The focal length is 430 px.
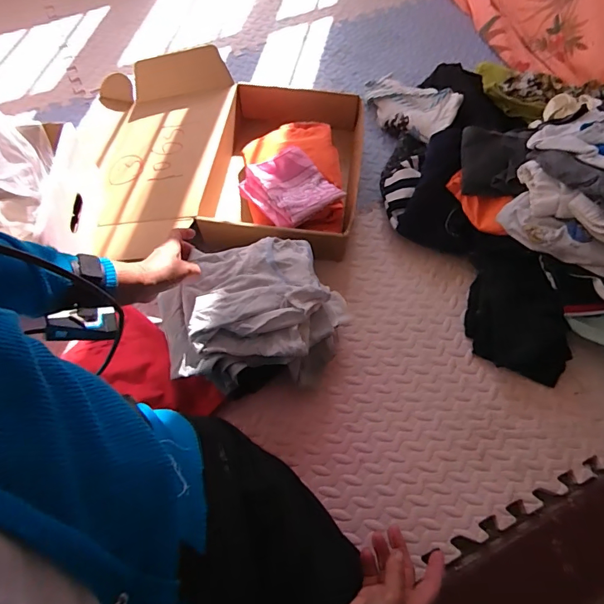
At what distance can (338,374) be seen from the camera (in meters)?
0.697

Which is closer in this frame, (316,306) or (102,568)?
(102,568)

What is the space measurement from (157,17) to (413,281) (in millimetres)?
1001

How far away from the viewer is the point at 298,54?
1.079m

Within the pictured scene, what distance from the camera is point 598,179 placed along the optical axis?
604 millimetres

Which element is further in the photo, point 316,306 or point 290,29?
point 290,29

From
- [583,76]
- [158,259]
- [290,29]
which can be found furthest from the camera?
[290,29]

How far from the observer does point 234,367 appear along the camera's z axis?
599 mm

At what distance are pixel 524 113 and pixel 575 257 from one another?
428 mm

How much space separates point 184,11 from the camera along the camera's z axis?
114.5 cm

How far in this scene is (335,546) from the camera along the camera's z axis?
50.2 cm

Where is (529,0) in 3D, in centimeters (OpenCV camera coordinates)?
(56.9, -75.3, 106.3)

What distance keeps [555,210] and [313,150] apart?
441mm

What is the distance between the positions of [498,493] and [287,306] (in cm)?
40.4

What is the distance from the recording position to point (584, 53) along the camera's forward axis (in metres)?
0.976

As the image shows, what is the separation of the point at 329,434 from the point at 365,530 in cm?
13.7

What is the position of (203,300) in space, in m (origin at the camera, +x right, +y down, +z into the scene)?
(-0.141, -0.002, 0.605)

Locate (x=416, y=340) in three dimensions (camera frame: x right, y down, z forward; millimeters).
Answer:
(195, 65, 723)

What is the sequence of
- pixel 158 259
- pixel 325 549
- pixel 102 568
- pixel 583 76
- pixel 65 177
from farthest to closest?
pixel 583 76 > pixel 65 177 > pixel 158 259 > pixel 325 549 > pixel 102 568

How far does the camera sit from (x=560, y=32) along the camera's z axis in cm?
101.8

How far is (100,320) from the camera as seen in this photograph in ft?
1.559

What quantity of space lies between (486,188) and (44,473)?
74.3cm

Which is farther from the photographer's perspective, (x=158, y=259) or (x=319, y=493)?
(x=319, y=493)
